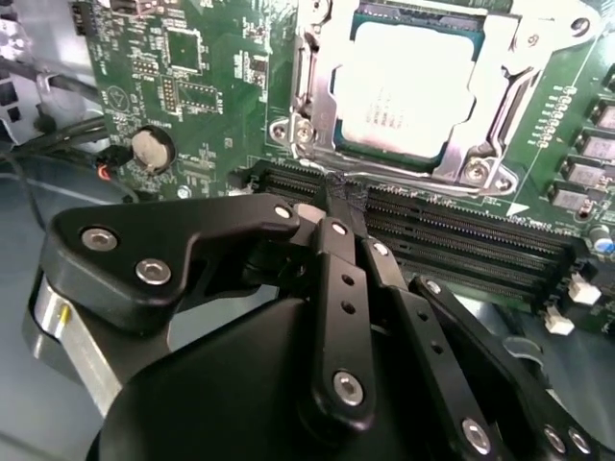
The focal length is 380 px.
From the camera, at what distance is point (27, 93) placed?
215mm

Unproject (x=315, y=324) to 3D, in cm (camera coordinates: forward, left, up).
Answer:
(7.5, -0.2, -1.9)

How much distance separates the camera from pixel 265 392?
0.064 m

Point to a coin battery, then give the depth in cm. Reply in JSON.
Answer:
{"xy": [150, 146], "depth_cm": 18.6}

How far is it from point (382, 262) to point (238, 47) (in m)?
0.102

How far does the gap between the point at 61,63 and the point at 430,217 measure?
205 millimetres

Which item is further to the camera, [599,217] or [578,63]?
[599,217]

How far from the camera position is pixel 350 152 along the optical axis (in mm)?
156

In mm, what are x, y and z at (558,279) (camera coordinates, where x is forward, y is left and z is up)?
(153, -103, -21)

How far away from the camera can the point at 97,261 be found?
0.221 feet

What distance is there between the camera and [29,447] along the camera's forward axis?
0.121 metres

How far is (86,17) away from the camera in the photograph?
0.528ft

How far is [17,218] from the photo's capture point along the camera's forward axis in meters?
0.204

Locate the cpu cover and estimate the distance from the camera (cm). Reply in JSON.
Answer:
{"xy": [495, 91], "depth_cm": 12.6}

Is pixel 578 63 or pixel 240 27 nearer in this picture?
pixel 578 63

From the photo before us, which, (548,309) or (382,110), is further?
(548,309)

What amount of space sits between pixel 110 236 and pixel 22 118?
20.1cm

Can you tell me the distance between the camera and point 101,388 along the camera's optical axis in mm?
65

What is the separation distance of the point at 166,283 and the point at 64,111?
0.676 ft
